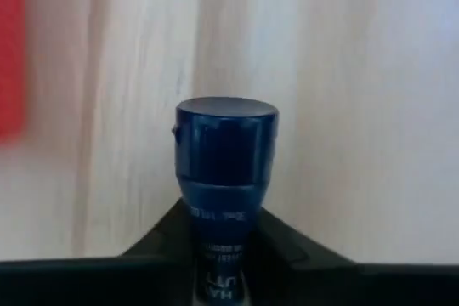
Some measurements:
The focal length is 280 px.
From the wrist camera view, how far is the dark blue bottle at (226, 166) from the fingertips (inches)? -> Right now, the dark blue bottle at (226, 166) is 1.7in from the gripper tips.
